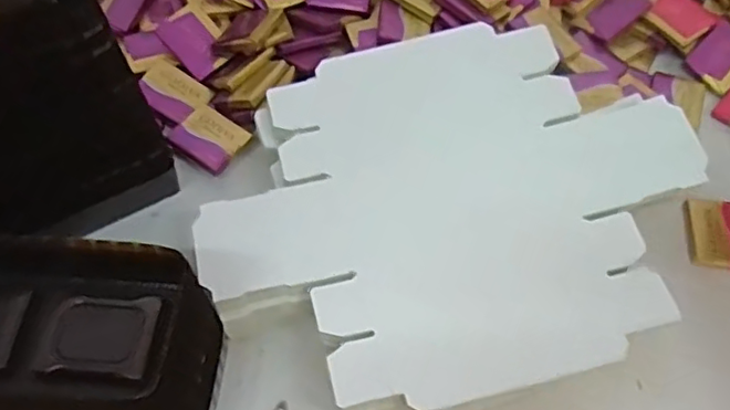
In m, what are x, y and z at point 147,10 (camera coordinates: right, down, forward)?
(-0.137, -0.123, 0.422)

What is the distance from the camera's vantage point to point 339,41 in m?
0.40

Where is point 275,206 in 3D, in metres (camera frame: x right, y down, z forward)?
(-0.044, 0.000, 0.328)

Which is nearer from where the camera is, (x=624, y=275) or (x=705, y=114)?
(x=624, y=275)

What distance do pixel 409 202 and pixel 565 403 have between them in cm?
12.0

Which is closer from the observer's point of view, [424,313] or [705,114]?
[424,313]

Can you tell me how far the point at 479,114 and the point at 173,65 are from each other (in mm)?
186

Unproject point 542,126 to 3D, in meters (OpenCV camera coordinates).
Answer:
(0.092, -0.041, 0.340)

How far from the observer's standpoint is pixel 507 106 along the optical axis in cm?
34.6

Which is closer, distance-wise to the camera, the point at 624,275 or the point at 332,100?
the point at 624,275

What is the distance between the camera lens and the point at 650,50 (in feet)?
1.36

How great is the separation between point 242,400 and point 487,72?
0.683ft

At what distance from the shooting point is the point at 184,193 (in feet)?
1.22

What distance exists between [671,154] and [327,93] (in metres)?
0.18

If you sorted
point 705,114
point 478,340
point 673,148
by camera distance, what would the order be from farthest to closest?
1. point 705,114
2. point 673,148
3. point 478,340

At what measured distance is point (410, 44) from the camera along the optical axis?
36.3 cm

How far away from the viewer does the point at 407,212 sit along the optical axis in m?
0.32

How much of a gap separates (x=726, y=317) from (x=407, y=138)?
185mm

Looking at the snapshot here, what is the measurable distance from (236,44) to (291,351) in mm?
184

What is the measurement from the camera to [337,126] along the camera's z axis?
0.35 metres

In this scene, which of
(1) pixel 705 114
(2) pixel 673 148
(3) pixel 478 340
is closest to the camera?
(3) pixel 478 340

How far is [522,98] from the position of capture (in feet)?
1.14

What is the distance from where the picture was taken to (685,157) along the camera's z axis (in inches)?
12.73
